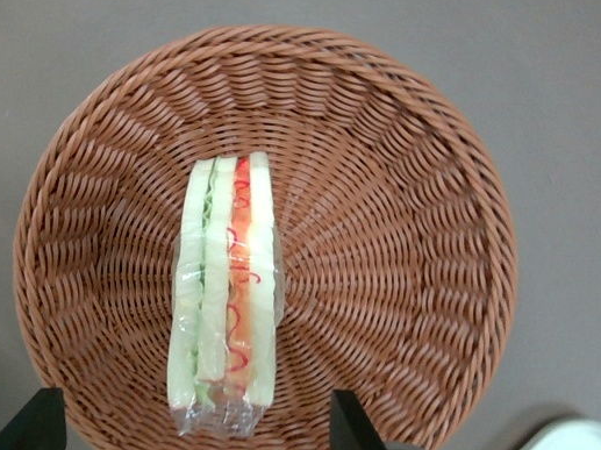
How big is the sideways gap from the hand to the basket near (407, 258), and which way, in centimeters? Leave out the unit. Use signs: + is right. 12.6
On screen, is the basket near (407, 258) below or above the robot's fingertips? above
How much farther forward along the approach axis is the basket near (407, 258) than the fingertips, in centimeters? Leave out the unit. 13.7
